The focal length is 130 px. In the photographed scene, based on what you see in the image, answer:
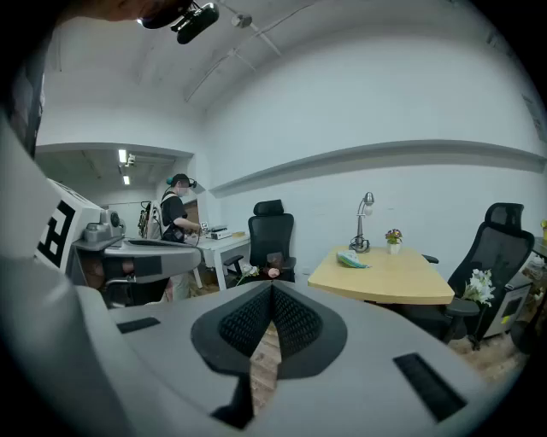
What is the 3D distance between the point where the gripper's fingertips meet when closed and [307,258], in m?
1.33

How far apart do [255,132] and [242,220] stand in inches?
45.84

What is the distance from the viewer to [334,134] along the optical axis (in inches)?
35.38

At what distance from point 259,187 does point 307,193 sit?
62.2 centimetres

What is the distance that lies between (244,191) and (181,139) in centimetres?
142.0

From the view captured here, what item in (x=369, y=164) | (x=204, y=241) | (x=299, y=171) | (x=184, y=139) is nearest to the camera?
(x=369, y=164)

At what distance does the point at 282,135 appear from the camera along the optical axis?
1162mm

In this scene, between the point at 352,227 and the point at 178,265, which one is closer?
the point at 178,265

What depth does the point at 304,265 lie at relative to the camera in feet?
4.42

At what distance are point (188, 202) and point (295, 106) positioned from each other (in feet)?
9.48

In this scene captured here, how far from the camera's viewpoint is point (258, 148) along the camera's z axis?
4.406ft

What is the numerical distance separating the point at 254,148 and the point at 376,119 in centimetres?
122.8

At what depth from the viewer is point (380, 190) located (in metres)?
0.88

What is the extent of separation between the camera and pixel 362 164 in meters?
0.93

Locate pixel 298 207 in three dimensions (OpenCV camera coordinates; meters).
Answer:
(0.268, -0.102, 1.318)

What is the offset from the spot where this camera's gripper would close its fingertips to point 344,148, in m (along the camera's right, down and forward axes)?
(0.578, -0.606, 0.767)

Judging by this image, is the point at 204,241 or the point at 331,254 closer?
the point at 331,254

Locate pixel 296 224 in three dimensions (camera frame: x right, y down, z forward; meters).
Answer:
(0.248, 0.078, 1.357)

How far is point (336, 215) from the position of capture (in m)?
1.11

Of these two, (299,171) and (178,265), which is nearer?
(178,265)

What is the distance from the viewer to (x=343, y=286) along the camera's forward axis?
1.443 feet

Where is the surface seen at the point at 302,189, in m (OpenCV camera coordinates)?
(0.304, -0.281, 1.268)

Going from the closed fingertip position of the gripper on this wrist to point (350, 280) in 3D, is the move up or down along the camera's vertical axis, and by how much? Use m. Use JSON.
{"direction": "down", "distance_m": 0.216}

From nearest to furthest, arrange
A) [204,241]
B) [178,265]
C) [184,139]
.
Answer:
[178,265]
[204,241]
[184,139]

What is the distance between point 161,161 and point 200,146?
2290 mm

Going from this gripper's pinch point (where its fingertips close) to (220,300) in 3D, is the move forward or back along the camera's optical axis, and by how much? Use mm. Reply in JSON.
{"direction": "back", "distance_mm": 38}

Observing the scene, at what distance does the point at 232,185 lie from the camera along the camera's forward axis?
1.85 m
